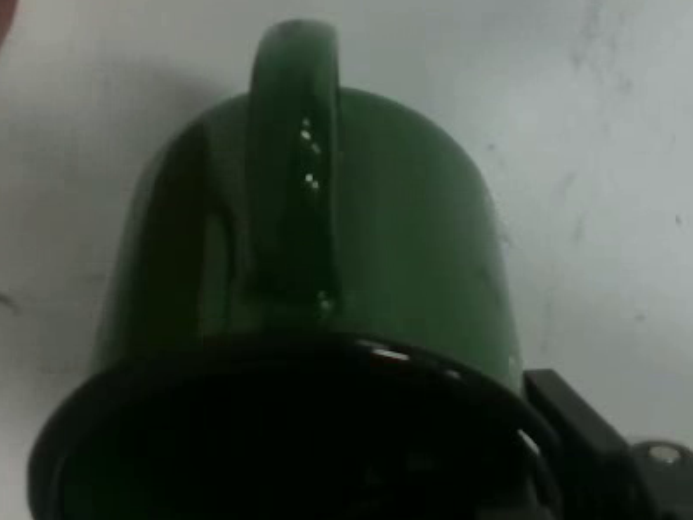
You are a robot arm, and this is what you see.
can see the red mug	False
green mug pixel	(310, 253)
